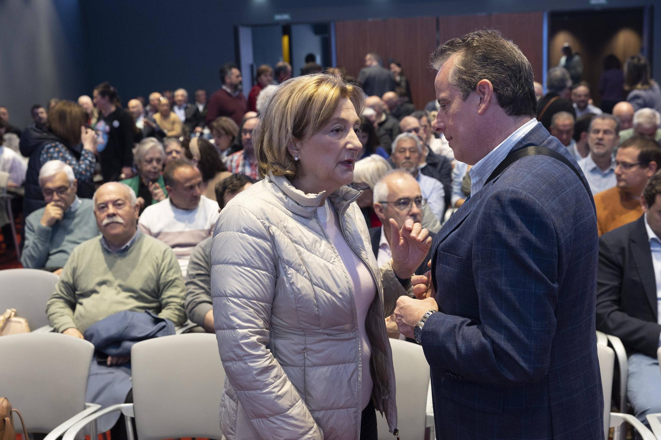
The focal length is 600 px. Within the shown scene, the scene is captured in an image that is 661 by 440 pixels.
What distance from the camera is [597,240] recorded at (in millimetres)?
1204

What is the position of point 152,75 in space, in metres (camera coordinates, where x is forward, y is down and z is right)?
(14.37, -3.43, -4.22)

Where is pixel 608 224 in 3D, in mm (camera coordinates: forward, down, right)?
(3693, 30, 1701)

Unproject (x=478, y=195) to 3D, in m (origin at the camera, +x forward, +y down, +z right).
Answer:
(1.25, -0.05, 0.31)

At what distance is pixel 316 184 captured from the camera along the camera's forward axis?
160 cm

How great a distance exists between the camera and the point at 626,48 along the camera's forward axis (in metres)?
14.2

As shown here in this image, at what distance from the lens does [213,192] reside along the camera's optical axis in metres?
4.65

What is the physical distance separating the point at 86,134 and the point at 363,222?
3881 mm

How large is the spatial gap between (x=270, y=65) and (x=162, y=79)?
2.58 metres

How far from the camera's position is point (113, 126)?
605cm

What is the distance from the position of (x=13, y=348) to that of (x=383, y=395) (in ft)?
4.96

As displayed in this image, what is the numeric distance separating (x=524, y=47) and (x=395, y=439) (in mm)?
11825

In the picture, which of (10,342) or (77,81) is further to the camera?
(77,81)

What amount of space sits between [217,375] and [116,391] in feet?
2.23

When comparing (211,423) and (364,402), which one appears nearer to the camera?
(364,402)

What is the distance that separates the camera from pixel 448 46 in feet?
4.31

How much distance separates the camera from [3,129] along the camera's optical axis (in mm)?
7691

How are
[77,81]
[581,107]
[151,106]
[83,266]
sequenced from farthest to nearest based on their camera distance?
[77,81], [151,106], [581,107], [83,266]

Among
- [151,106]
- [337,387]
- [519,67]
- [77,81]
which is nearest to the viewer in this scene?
[519,67]

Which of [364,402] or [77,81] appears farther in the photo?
[77,81]

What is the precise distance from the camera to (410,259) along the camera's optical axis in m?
1.76

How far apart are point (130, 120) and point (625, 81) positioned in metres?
5.76

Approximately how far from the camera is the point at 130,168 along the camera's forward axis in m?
6.11
